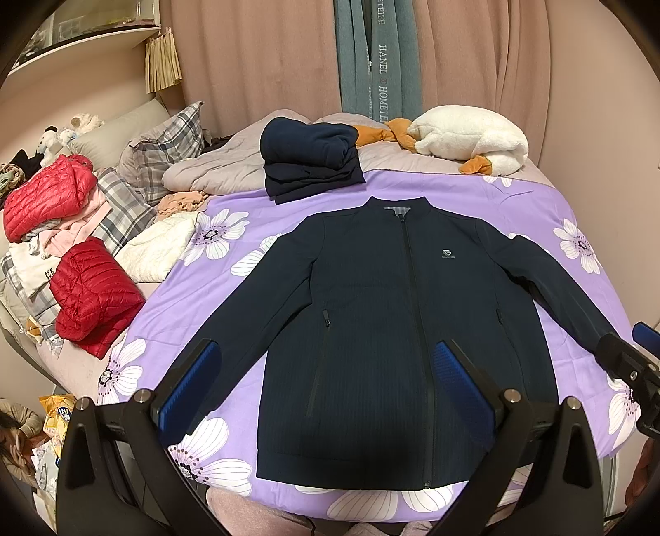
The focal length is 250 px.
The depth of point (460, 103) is 42.2 in.
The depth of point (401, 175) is 29.3 in.
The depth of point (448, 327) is 15.2 in.
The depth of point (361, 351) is 14.9 in.
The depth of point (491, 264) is 19.3 in.
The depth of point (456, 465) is 9.3 in.
